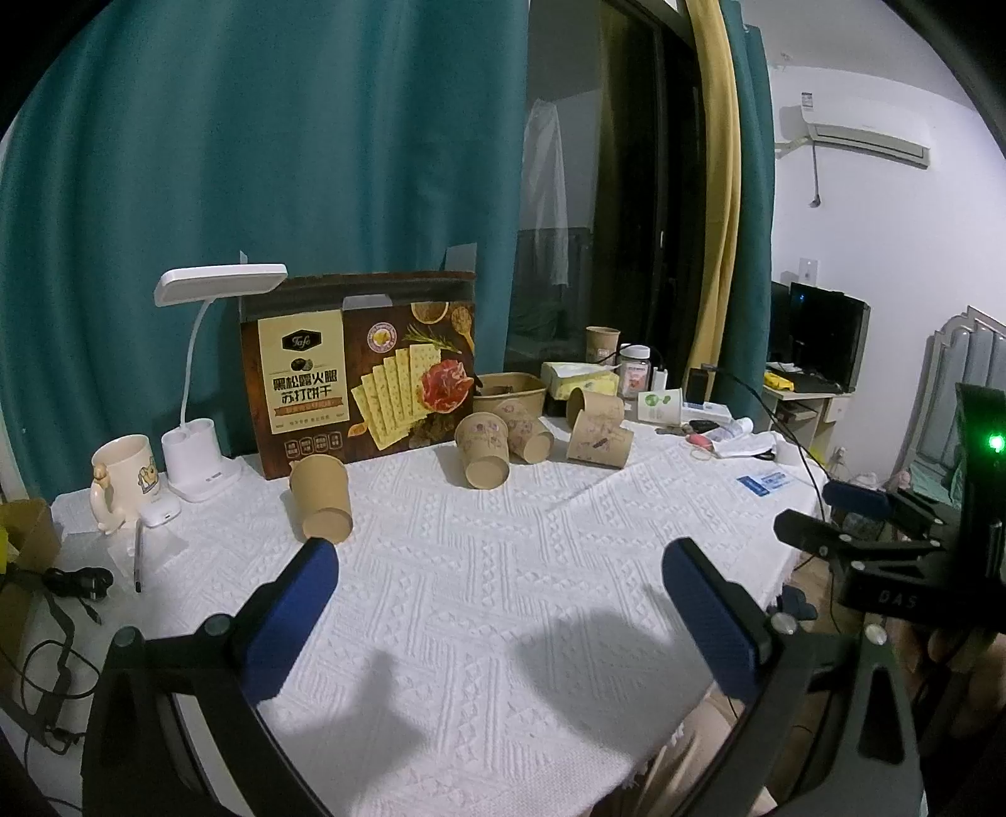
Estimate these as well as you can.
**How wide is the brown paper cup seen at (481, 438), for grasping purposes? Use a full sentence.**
In reality, the brown paper cup seen at (481, 438) is 5.9cm wide.

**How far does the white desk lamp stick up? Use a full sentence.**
In this pose, the height of the white desk lamp is 27.5cm.

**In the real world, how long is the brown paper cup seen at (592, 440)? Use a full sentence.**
Judging from the image, the brown paper cup seen at (592, 440) is about 8.4cm long.

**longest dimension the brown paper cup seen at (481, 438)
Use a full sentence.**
At its longest, the brown paper cup seen at (481, 438) measures roughly 10.4cm.

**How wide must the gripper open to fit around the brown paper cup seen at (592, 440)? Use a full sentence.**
The brown paper cup seen at (592, 440) is roughly 5.8cm across.

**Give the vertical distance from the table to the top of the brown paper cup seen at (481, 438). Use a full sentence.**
Measured up from the table, the highest point of the brown paper cup seen at (481, 438) is at 6.7cm.

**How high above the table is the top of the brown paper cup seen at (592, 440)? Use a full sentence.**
Measured up from the table, the highest point of the brown paper cup seen at (592, 440) is at 6.4cm.

